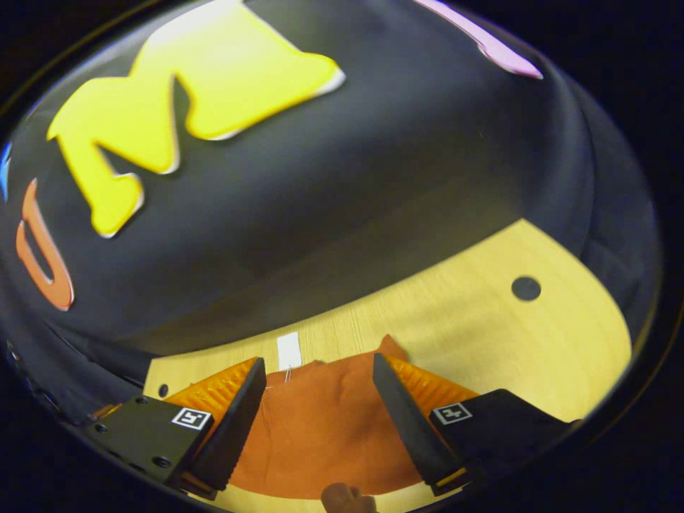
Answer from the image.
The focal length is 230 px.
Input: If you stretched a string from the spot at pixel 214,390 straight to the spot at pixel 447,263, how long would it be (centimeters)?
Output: I get 45.0 centimeters.
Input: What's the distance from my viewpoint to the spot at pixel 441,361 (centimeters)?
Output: Roughly 27.5 centimeters.
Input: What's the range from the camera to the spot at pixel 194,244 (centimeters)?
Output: 24.6 centimeters from the camera.
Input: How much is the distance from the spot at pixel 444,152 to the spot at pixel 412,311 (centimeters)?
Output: My estimate is 28.5 centimeters.
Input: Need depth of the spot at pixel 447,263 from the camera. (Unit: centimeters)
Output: 43.3 centimeters or so.
